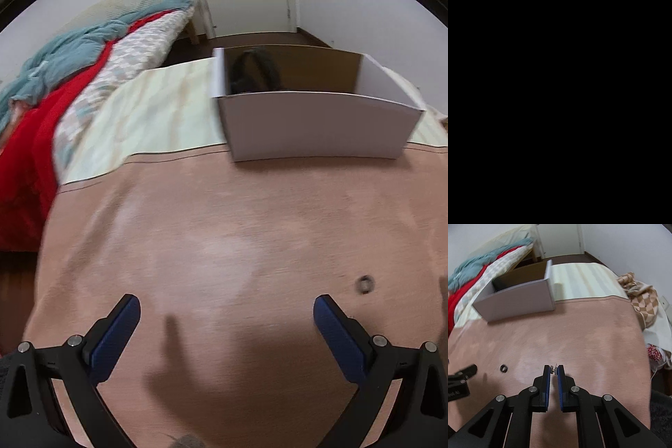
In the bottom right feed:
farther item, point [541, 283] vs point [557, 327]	Point [557, 327].
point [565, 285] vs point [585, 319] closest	Point [585, 319].
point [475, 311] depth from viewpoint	27 cm.
